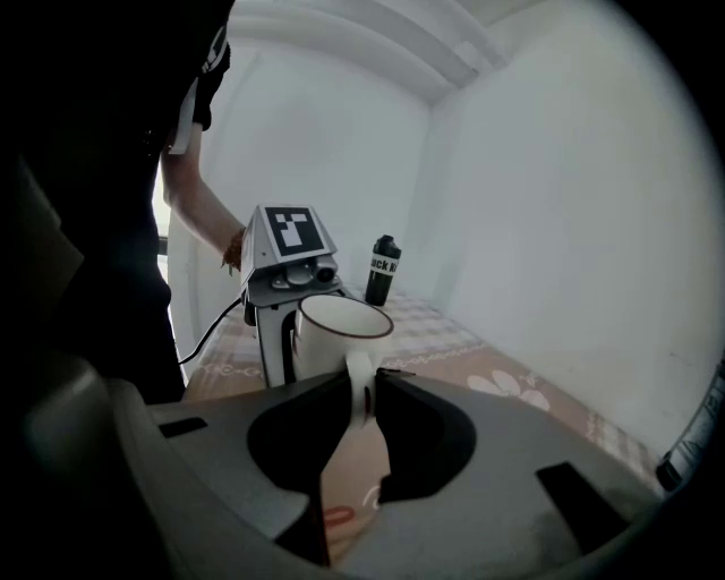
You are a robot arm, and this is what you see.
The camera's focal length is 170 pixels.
Which is closest to the camera between the point at 508,375 and the point at 387,266?
The point at 508,375.

Is the camera closer to the point at 471,241 than to the point at 332,214?
Yes.

Compare the depth of the point at 230,239 and the point at 446,360; which is closer to the camera?
The point at 230,239.

Find the real distance, not the image one, between the point at 471,241 and the point at 355,402. Report lengths in cm.
59.8 cm.

Along the viewing direction, how far away is the point at 355,402? Report lengths in cm.
9.3 cm.

